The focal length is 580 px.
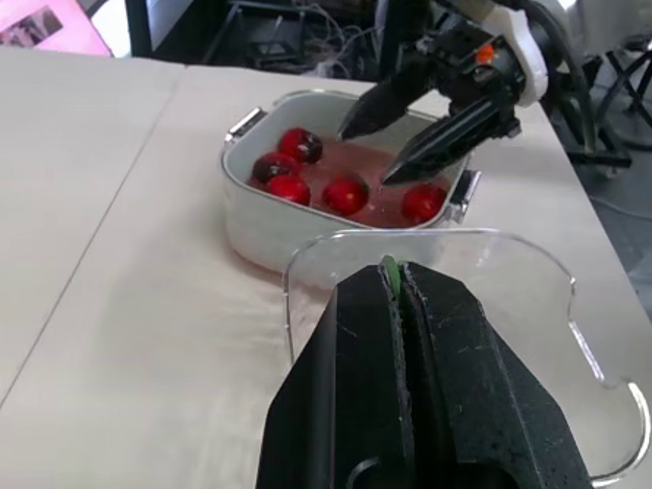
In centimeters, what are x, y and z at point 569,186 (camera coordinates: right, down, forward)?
(21.5, -5.1, 50.3)

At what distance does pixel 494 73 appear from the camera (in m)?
0.30

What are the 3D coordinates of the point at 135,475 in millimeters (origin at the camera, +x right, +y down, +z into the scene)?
(-91, 111, 279)

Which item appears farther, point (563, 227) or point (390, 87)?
point (563, 227)

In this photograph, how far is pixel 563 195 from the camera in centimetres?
49.3

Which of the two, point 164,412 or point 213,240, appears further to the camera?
point 213,240

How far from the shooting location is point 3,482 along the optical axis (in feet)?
0.89

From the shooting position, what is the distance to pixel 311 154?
1.366ft

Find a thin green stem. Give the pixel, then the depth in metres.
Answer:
(393, 275), 0.086 metres

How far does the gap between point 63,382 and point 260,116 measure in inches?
7.91

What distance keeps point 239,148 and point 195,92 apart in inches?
9.89

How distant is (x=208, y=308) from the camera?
0.36m

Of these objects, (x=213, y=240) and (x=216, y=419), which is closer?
(x=216, y=419)

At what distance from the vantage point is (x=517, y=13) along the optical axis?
29.4 cm

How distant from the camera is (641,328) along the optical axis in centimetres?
37.5

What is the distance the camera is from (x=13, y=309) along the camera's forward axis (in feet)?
1.16

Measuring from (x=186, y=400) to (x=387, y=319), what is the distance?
26.2cm

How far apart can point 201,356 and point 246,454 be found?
69 millimetres
